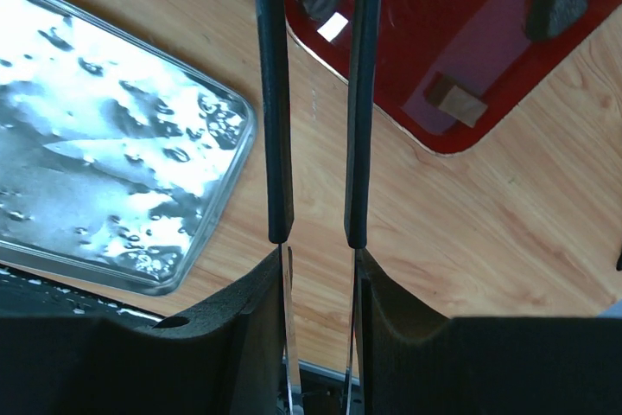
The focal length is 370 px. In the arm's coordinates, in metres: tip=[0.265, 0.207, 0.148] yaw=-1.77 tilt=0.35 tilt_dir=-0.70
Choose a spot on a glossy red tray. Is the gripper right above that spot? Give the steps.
Glossy red tray: at (460, 39)
Spot straight below the gripper: (295, 136)
Offset right in the image ~ 0.108 m
Offset up in the image ~ 0.061 m
Image right, in the arm's axes = (cos(yaw), sin(yaw)) = (cos(-1.77), sin(-1.77)) = (-0.198, -0.980)
Image up, in the arm's axes = (-sin(yaw), cos(yaw)) = (0.980, -0.198)
Move = offset right * image right + offset up * image up = 0.108 * (-0.198, -0.980) + 0.061 * (0.980, -0.198) = (0.038, -0.118) m
Target = tip + move = (0.265, 0.207) + (0.038, -0.118) = (0.303, 0.089) m
Distance to move = sqrt(0.038**2 + (-0.118)**2) = 0.124 m
Lined up (within 0.02 m)? 0.124 >= 0.02, so no
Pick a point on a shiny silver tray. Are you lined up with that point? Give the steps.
Shiny silver tray: at (114, 136)
Spot straight below the gripper: (295, 136)
Offset right in the image ~ -0.115 m
Offset up in the image ~ 0.009 m
Image right, in the arm's axes = (cos(yaw), sin(yaw)) = (cos(-1.77), sin(-1.77)) = (-0.198, -0.980)
Image up, in the arm's axes = (-sin(yaw), cos(yaw)) = (0.980, -0.198)
Move = offset right * image right + offset up * image up = -0.115 * (-0.198, -0.980) + 0.009 * (0.980, -0.198) = (0.032, 0.111) m
Target = tip + move = (0.265, 0.207) + (0.032, 0.111) = (0.297, 0.318) m
Distance to move = sqrt(0.032**2 + 0.111**2) = 0.116 m
Lined up (within 0.02 m)? 0.116 >= 0.02, so no
